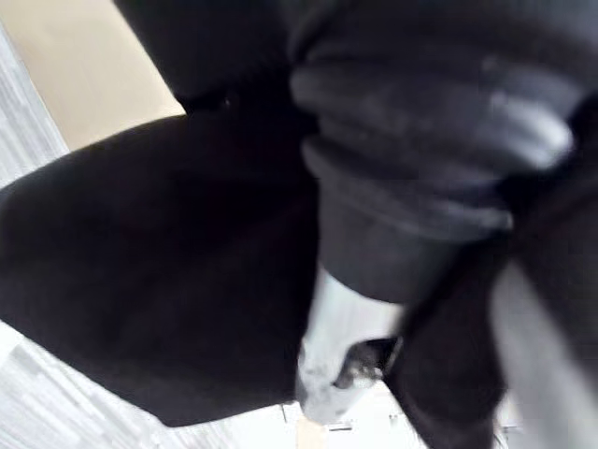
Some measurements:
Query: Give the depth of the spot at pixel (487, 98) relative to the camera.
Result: It's roughly 3.7 centimeters from the lens.
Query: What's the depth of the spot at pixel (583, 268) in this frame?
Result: The spot at pixel (583, 268) sits about 5.0 centimeters away.
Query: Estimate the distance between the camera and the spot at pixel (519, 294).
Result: Depth: 6.1 centimeters.
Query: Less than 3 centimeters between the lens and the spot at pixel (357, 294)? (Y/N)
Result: N.
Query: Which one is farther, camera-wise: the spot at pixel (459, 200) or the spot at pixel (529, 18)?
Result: I think the spot at pixel (459, 200).
